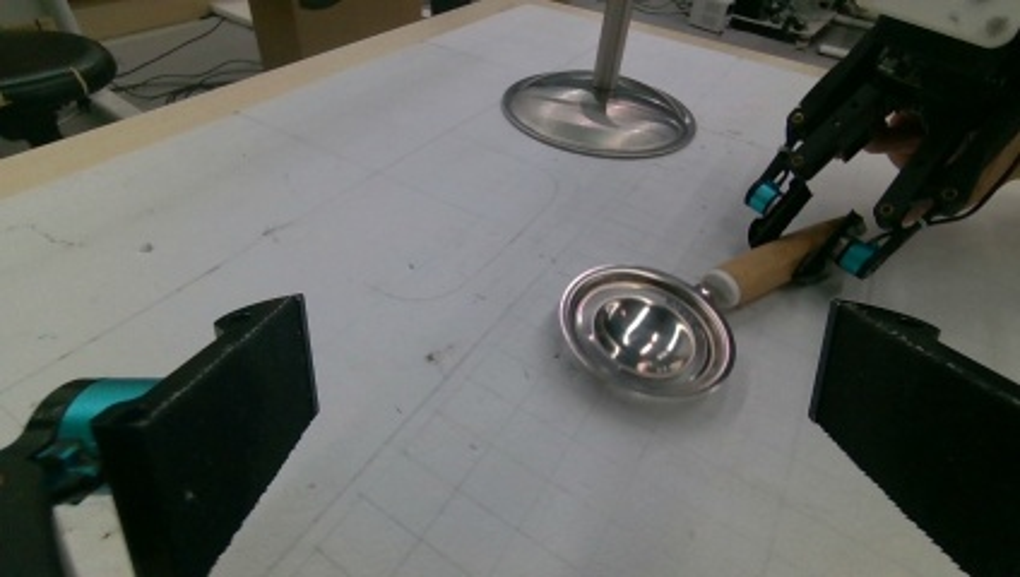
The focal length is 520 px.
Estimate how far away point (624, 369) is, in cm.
21.0
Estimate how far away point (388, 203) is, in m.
0.291
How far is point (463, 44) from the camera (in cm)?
49.2
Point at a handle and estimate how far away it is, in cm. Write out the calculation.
Pixel: (756, 272)
Opposite edges: (768, 244), (787, 283)
Size in pixels = √((787 - 768)² + (283 - 244)²) = 43 px
Actual size ≈ 2.1 cm
Distance = focal length × actual size / size in pixels = 520 × 2.1 / 43 = 25.4 cm
